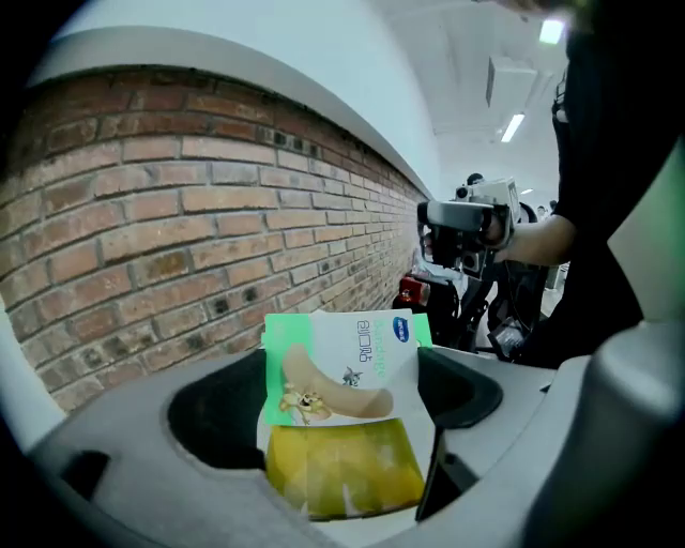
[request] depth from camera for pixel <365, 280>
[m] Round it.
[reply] ~0.90 metres.
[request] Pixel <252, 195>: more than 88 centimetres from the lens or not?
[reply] Nope.
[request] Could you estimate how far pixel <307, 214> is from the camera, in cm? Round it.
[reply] ~51 centimetres.
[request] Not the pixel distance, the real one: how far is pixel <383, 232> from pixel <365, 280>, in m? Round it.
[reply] ~0.37 metres.
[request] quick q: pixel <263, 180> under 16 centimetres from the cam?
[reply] Nope.
